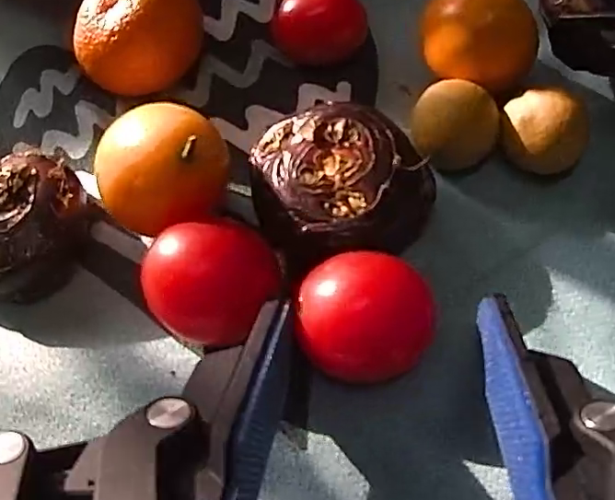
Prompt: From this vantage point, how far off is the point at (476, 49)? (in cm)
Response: 15.1cm.

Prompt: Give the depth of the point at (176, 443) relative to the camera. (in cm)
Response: 7.7cm.

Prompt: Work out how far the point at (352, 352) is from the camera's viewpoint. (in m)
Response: 0.115m.

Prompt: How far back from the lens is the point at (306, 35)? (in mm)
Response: 169mm.

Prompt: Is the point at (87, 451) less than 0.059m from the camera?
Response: No.

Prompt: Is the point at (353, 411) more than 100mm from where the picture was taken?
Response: Yes.

